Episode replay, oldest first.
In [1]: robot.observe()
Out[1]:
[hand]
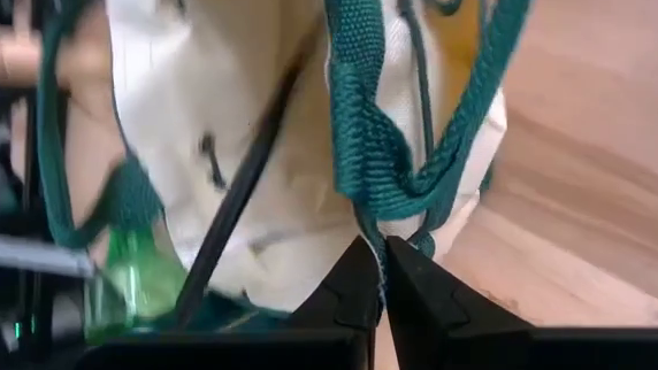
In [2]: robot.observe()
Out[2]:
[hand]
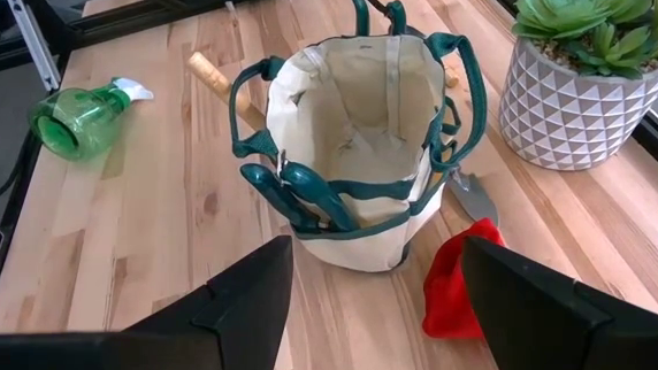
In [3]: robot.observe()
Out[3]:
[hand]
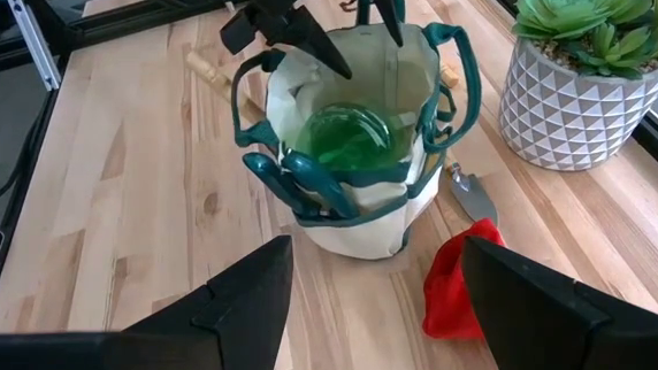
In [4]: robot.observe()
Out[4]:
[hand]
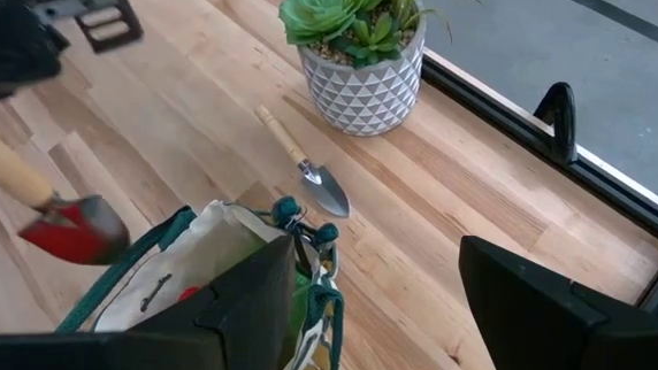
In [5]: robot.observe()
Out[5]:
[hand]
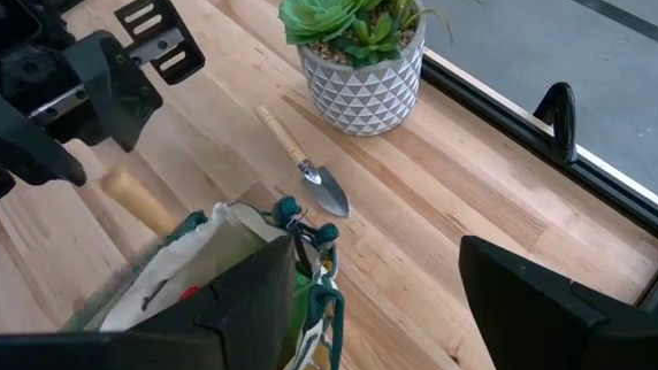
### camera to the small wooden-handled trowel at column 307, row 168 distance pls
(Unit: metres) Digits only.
0.442

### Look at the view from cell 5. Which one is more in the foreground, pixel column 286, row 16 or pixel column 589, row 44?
pixel column 286, row 16

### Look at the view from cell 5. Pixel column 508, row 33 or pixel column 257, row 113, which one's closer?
pixel column 257, row 113

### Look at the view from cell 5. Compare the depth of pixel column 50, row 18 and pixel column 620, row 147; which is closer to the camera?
pixel column 50, row 18

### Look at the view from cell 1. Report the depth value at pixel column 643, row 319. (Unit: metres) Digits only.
0.167

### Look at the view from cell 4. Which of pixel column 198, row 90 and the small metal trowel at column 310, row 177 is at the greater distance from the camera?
pixel column 198, row 90

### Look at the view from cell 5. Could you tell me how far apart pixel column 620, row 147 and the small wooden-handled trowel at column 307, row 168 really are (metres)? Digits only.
1.295

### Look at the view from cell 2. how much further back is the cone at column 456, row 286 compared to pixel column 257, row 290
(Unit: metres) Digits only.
0.205

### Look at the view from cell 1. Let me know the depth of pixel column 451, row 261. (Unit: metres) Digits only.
0.221

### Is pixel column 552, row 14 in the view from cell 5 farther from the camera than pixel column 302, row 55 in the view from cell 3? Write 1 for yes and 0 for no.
1

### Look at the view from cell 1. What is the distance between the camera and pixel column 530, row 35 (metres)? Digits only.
0.181

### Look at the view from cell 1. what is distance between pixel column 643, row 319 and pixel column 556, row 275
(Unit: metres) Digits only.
0.041

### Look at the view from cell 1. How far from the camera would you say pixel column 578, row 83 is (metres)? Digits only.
0.172

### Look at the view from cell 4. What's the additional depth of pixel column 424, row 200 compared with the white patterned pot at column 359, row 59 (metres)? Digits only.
0.070

